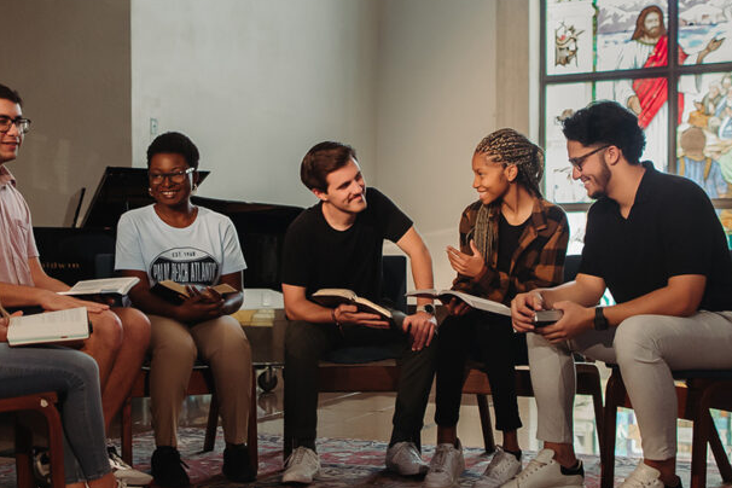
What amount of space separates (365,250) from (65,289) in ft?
3.18

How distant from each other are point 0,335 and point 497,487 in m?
1.47

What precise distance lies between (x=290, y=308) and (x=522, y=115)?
5.73m

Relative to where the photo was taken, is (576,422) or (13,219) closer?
(13,219)

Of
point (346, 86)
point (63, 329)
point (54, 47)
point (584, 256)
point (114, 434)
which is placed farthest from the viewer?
point (346, 86)

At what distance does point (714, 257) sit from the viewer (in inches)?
120

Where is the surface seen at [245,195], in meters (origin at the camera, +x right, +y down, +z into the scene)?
(-0.84, -0.34, 7.68)

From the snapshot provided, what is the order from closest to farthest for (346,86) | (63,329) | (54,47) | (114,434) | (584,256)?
(63,329), (584,256), (114,434), (54,47), (346,86)

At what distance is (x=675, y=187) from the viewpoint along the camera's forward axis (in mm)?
3035

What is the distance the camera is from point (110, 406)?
3276mm

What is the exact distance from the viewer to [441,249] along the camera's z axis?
918 cm

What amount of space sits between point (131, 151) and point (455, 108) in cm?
342

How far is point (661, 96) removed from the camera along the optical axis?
892 centimetres

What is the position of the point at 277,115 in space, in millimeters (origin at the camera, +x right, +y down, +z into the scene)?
(-649, -940, 8039)

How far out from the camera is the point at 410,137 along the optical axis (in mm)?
9339

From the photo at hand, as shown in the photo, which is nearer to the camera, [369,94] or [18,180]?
[18,180]

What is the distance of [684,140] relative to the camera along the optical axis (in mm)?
8805

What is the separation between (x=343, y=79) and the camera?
896 centimetres

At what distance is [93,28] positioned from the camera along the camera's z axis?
22.0 ft

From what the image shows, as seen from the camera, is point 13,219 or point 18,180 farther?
point 18,180

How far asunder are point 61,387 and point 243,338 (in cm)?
90

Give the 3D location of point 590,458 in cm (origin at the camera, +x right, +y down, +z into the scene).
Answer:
(78, 75, 395)

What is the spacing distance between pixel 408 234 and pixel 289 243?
1.29ft
